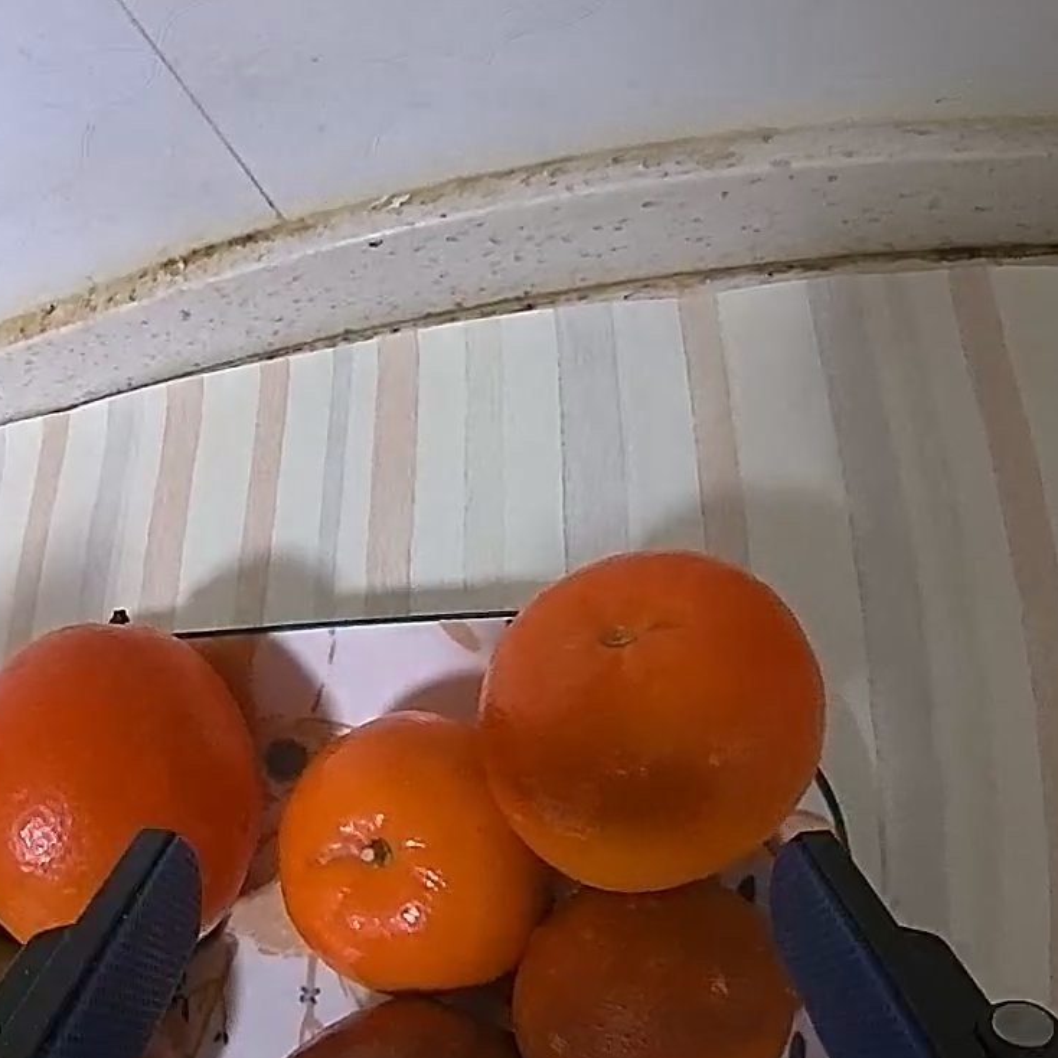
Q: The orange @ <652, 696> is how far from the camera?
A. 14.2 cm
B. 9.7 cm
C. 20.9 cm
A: A. 14.2 cm
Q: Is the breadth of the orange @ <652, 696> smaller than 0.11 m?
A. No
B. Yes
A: B. Yes
